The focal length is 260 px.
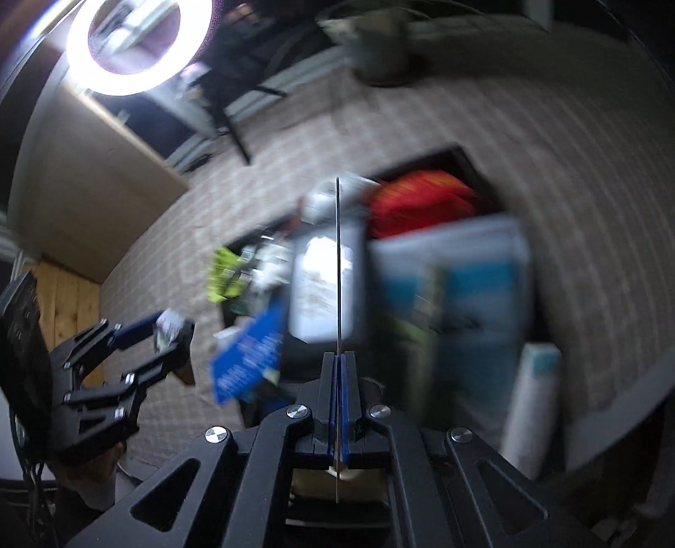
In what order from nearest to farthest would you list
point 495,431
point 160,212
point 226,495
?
point 226,495, point 495,431, point 160,212

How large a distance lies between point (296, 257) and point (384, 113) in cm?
27.2

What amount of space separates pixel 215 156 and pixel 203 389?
1.417ft

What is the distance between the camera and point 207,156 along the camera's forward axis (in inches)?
17.44

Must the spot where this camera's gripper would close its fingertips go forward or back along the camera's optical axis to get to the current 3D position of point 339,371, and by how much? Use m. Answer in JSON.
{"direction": "back", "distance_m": 0.024}

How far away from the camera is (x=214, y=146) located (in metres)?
0.45

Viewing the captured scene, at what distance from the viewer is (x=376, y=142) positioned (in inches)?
11.95

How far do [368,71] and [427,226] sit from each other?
1.084 ft

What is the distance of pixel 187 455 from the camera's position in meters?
0.05

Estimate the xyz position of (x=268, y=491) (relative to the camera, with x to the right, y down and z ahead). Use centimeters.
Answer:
(-1.6, 4.7, 4.4)

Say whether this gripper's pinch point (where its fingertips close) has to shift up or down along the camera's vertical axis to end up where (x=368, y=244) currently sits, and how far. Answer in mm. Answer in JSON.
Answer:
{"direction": "up", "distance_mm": 66}

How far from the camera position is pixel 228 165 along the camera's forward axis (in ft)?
1.33

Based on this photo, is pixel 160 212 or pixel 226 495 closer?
pixel 226 495

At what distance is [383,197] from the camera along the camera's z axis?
0.663ft

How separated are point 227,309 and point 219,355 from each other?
0.201ft

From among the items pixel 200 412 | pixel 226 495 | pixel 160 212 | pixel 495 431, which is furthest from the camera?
pixel 160 212

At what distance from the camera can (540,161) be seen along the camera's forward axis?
0.720 ft

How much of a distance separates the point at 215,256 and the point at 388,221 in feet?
0.70

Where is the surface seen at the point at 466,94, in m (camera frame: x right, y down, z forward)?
(0.190, -0.283, 0.270)

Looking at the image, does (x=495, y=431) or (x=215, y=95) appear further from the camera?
(x=215, y=95)

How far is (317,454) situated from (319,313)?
0.367 ft

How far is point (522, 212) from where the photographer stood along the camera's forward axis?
22.4cm

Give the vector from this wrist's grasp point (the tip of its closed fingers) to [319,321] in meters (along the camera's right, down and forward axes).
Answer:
(-0.013, -0.013, 0.040)

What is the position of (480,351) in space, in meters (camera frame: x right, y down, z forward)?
(0.103, 0.047, 0.162)

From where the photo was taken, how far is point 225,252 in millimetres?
287

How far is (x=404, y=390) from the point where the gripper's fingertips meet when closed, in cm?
7.4

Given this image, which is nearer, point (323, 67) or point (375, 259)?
point (375, 259)
